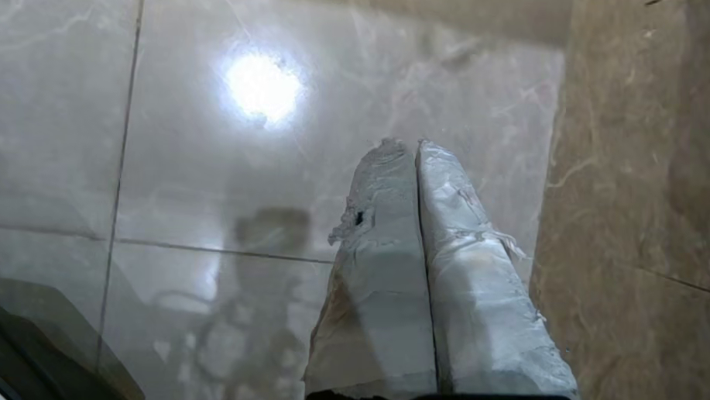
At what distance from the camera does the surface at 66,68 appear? Approx. 586 mm.
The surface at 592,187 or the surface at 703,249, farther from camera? The surface at 592,187.
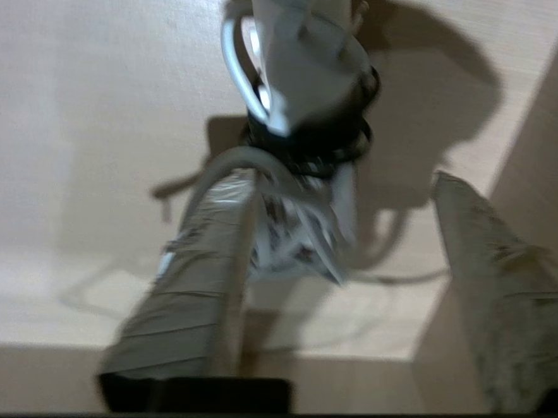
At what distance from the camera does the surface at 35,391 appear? Approx. 244 mm.
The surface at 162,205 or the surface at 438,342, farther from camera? The surface at 438,342.
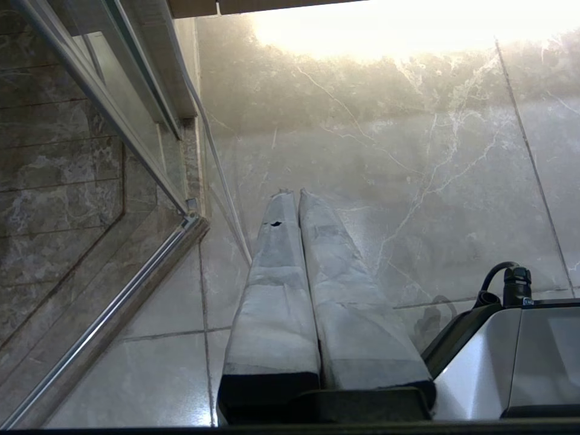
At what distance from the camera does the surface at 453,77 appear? Approx. 742 mm.
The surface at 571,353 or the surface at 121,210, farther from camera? The surface at 121,210.
